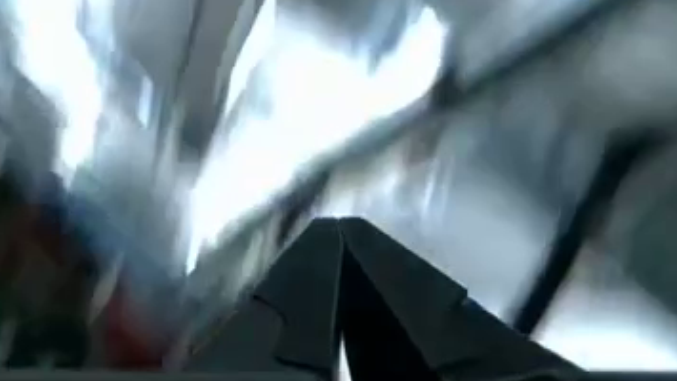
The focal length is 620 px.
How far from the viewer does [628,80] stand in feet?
4.618

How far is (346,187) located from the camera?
81.27 inches

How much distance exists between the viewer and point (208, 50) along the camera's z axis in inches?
76.60

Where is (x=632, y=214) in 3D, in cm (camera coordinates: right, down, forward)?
(73.6, 5.7, 162.7)

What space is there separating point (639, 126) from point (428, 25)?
21.34 inches

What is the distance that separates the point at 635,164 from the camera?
5.032 ft

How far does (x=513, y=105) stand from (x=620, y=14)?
0.342 m

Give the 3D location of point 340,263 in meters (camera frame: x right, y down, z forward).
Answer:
(0.000, 0.010, 0.087)

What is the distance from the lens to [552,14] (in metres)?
1.381

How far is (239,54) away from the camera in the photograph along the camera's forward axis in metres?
1.900

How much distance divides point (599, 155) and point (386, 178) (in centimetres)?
62.9

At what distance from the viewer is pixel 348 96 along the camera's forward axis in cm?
181.0

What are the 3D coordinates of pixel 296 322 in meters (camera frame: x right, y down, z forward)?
(-0.005, 0.014, 0.069)

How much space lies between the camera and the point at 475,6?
1.451 metres

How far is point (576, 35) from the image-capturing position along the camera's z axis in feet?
4.556
